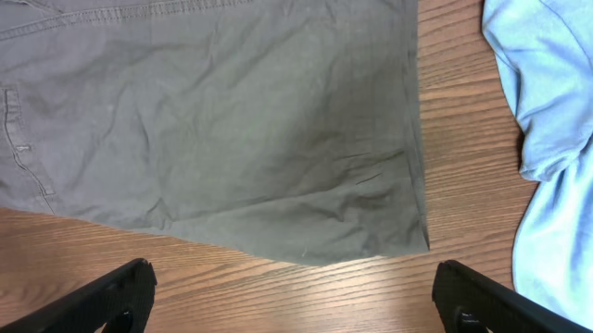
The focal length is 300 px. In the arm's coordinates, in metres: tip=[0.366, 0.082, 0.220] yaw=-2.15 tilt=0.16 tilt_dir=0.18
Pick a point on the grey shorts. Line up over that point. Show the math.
Grey shorts: at (210, 121)
Where the gripper would land: (320, 132)
Error right in the picture ≈ -0.118 m
Error up in the picture ≈ 0.007 m
Picture right, in the arm's axes = (cos(yaw), sin(yaw)) = (cos(-2.15), sin(-2.15)) = (-0.547, -0.837)
Picture up, in the arm's axes = (-sin(yaw), cos(yaw)) = (0.837, -0.547)
Move = error right × picture right + error up × picture up = -0.118 × (-0.547, -0.837) + 0.007 × (0.837, -0.547) = (0.070, 0.095) m
New position = tip + move = (0.366, 0.082) + (0.070, 0.095) = (0.436, 0.177) m
Length of the move = √(0.070² + 0.095²) = 0.118 m
Lined up already (within 0.02 m)? 0.118 ≥ 0.02, so no
